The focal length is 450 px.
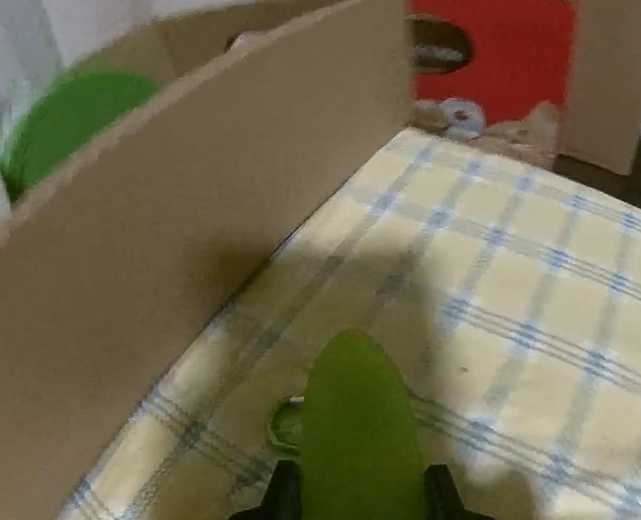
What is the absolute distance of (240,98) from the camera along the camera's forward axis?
0.164 meters

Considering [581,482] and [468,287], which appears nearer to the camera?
[581,482]

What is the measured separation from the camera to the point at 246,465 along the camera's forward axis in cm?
13.2

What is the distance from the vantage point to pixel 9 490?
113 mm

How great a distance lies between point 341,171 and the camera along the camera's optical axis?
23.2 cm

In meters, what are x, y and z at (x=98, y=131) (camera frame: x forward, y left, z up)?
(0.190, 0.105, 0.066)

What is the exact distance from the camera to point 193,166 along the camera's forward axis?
15.7 centimetres

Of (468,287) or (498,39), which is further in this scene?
(498,39)

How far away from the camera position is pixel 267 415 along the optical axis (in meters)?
0.144

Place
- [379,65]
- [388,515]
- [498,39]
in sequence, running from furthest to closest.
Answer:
[498,39], [379,65], [388,515]

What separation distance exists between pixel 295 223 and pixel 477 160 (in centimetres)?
10.5

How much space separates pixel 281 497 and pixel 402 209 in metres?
0.150

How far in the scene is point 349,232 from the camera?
204mm

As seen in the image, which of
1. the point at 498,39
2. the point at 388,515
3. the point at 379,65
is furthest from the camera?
the point at 498,39

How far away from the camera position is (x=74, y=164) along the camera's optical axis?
0.119 m

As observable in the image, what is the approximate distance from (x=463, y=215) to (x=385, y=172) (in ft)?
0.169

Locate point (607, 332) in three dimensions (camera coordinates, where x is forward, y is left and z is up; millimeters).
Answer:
(144, -109, -23)

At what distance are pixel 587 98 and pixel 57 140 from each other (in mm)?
538

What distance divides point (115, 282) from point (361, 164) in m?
0.148

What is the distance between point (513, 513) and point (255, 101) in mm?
171

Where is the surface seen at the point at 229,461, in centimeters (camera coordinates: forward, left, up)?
(13.4, 3.1, -6.4)

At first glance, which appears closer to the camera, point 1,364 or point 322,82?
point 1,364

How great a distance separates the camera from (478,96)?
470 mm
